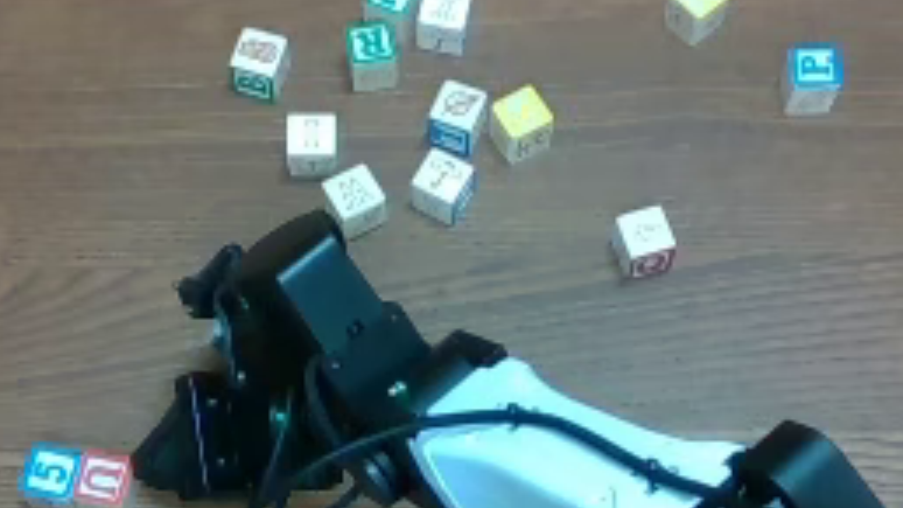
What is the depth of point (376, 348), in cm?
76.7
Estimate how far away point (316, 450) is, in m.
0.82
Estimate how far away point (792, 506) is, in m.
0.58
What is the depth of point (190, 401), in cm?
83.1
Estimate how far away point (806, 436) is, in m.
0.55
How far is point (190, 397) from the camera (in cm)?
83.0
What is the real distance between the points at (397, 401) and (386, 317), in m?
0.06
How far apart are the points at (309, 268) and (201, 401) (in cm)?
12.4
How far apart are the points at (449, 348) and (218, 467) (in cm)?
16.2
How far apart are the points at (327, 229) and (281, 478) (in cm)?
15.7
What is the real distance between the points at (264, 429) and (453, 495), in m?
0.16
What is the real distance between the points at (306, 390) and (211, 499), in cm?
7.9
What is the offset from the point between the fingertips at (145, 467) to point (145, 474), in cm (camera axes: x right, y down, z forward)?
0.1, 0.4, -0.8
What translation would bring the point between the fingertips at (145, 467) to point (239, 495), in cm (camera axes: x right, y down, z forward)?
6.3, 1.6, -7.6
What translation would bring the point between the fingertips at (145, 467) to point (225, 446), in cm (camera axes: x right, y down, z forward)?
5.7, -1.0, -8.6
